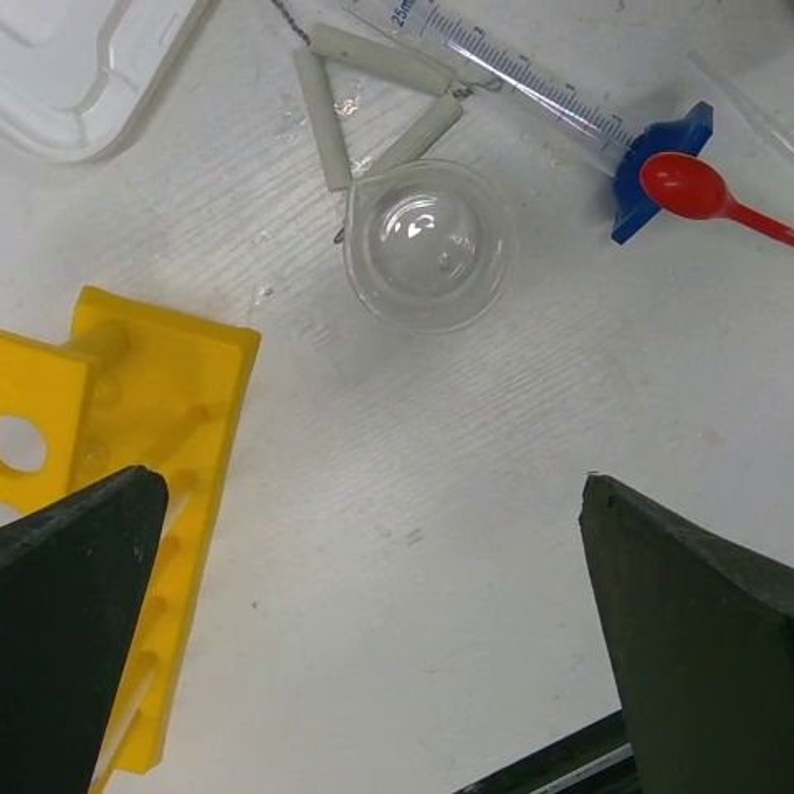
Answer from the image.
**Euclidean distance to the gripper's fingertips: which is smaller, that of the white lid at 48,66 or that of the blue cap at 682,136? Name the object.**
The blue cap.

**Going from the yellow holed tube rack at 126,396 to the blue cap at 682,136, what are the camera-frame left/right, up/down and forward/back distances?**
Right 217 millimetres, up 90 millimetres, back 61 millimetres.

